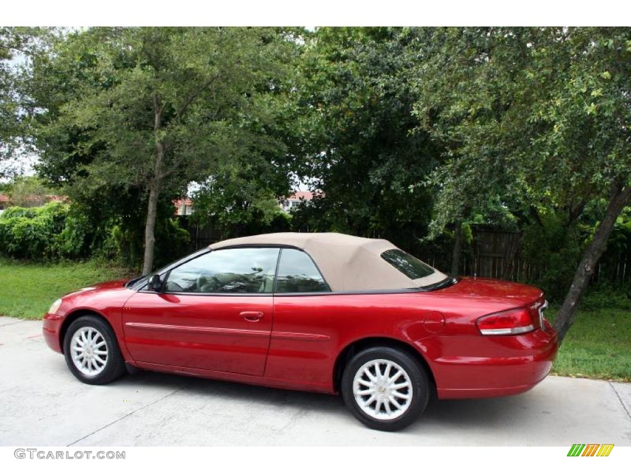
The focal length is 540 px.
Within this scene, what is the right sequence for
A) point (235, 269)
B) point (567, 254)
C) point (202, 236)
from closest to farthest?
point (235, 269)
point (567, 254)
point (202, 236)

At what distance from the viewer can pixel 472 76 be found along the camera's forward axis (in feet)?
22.2

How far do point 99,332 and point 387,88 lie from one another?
6834 mm

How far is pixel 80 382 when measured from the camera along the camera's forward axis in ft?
17.3

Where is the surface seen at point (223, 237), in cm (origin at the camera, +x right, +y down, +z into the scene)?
(-259, 3, 1506)

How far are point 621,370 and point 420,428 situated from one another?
9.41ft

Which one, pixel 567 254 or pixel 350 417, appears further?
pixel 567 254

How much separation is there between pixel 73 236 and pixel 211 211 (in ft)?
24.7

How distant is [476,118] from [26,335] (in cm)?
706

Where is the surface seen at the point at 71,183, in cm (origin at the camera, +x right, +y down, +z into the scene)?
(-466, -102, 1023)

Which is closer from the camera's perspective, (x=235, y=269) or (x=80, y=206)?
(x=235, y=269)

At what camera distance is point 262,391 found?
16.6ft

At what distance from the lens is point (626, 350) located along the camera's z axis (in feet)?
25.0

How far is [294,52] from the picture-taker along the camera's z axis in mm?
10438

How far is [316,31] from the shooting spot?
1344 centimetres

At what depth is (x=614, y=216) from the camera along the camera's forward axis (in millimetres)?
6680

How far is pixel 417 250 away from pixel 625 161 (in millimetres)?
7930

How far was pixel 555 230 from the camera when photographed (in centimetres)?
1135

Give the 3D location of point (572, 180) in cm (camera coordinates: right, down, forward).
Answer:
(274, -60, 571)

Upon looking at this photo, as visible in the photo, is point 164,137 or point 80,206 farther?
point 80,206

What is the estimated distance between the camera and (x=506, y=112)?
6.97m

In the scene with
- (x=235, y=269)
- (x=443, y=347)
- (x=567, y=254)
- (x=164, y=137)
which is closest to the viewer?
(x=443, y=347)

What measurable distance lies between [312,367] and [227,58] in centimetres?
533
